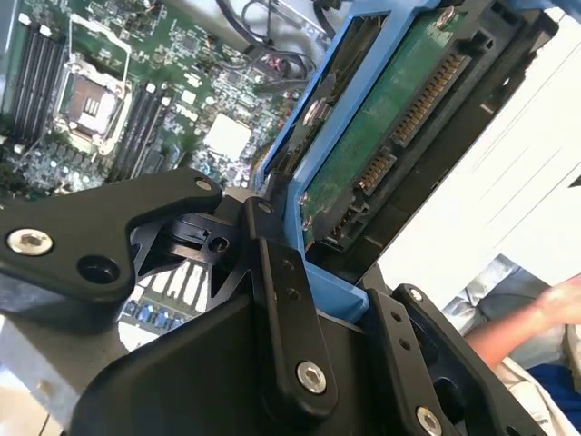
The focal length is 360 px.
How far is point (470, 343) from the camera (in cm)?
84.7
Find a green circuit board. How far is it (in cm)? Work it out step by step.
Position in the image: (420, 50)
Endpoints: (313, 217), (436, 26)
Apparent span = √((436 - 313)² + (217 - 26)²) = 227 px
Real span ≈ 6.7 cm
Distance = focal length · real span / apparent span = 360 · 6.7 / 227 = 10.6 cm
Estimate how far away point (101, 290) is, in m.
0.06
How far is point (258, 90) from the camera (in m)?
0.43
